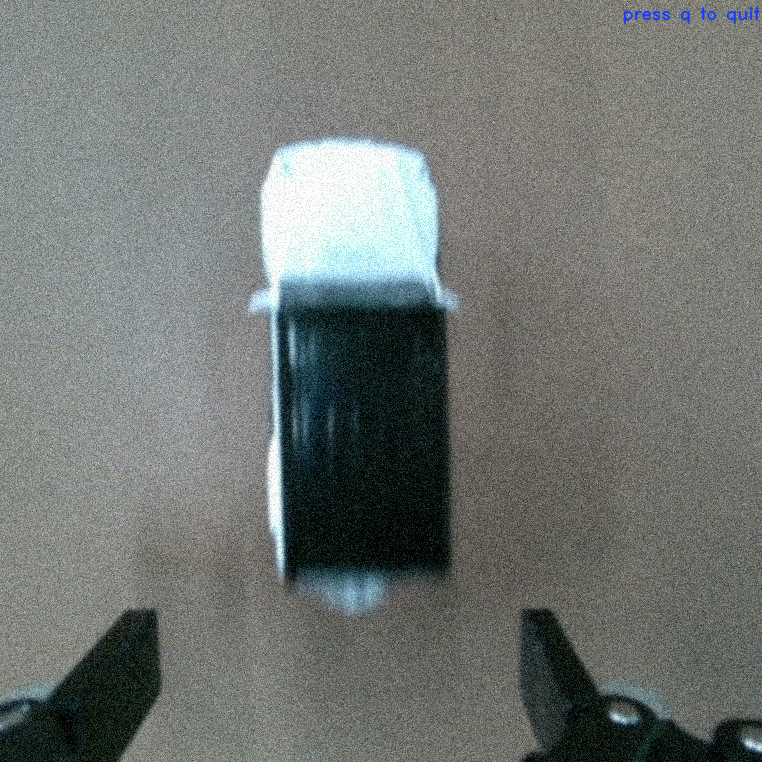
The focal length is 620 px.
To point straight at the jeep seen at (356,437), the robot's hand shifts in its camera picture up.
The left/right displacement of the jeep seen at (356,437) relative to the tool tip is 0.5cm right.
